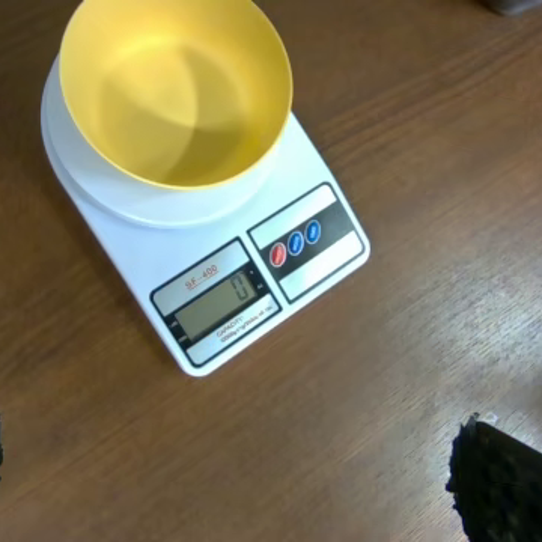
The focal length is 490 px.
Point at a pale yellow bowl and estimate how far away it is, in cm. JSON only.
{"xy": [178, 82], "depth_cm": 29.3}
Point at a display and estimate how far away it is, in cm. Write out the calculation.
Position in the image: (231, 294)
Edge pixels: (183, 327), (251, 281)
Size in the image = √((251 − 183)² + (327 − 281)²) = 82 px
True size ≈ 5.1 cm
Distance from the camera = focal length × true size ÷ size in the image = 490 × 5.1 ÷ 82 = 30.5 cm
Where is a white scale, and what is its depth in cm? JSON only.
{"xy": [228, 253], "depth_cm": 30.9}
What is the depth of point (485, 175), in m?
0.383
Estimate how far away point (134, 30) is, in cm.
27.9
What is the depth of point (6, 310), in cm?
29.8
